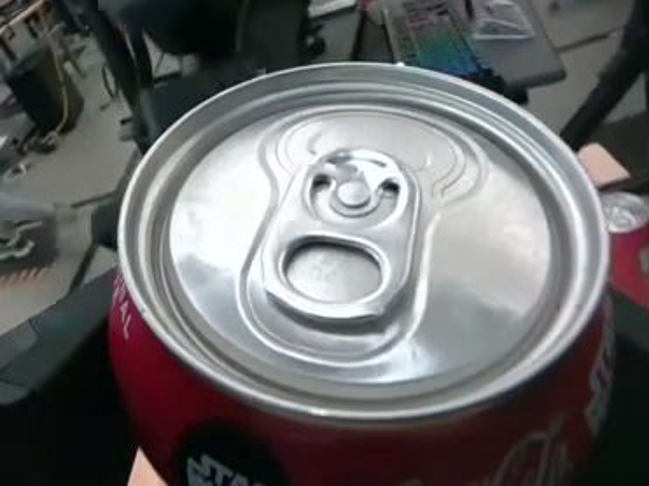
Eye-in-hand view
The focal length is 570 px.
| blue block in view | No |
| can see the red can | Yes |
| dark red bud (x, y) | Not in view |
